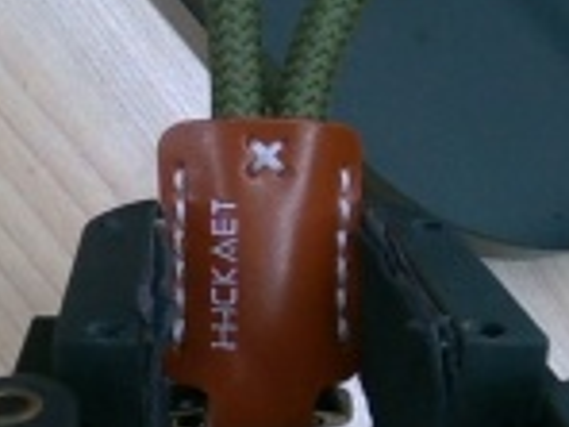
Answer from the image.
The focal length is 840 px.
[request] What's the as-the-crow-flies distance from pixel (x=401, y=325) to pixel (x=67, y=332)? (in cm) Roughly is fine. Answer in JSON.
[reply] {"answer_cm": 3}
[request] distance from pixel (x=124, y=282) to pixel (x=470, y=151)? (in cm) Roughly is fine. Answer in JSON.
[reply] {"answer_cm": 19}
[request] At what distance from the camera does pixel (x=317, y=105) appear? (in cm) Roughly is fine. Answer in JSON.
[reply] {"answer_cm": 9}
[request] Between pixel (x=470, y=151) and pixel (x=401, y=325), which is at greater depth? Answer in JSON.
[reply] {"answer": "pixel (x=470, y=151)"}
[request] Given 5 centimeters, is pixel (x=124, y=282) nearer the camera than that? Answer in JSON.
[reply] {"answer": false}
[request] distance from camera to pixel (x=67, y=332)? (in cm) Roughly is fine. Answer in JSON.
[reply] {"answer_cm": 7}
